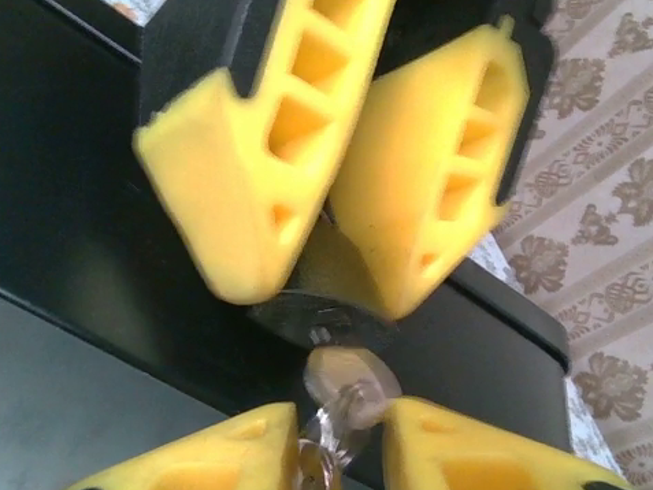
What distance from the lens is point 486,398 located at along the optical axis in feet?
0.523

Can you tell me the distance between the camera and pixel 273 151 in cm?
9.2

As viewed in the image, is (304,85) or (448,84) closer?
(304,85)

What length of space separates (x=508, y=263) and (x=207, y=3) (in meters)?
0.579

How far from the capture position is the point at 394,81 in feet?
0.400

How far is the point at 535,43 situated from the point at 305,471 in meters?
0.097

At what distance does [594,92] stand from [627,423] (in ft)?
1.096

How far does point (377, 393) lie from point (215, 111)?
0.052 meters

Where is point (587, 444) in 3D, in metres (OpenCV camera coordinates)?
(0.239, 0.182, 0.489)

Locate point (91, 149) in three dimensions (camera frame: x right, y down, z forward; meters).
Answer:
(-0.052, -0.021, 0.118)

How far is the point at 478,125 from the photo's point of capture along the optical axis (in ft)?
0.366

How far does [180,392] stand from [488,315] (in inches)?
4.48

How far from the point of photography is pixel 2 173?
0.336 feet

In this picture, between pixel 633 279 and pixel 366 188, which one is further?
pixel 633 279

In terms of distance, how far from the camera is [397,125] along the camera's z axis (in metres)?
0.119

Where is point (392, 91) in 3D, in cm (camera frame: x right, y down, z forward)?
(1.5, -3.6, 12.2)

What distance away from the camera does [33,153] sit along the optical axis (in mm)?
108

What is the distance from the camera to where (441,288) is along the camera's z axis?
6.85 inches

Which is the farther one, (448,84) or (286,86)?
(448,84)

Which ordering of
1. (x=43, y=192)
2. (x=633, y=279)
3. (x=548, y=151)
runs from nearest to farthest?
1. (x=43, y=192)
2. (x=633, y=279)
3. (x=548, y=151)

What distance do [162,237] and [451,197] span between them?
0.064 m

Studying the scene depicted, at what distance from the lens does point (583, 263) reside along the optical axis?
0.551 metres

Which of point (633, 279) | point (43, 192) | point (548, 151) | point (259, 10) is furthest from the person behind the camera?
point (548, 151)
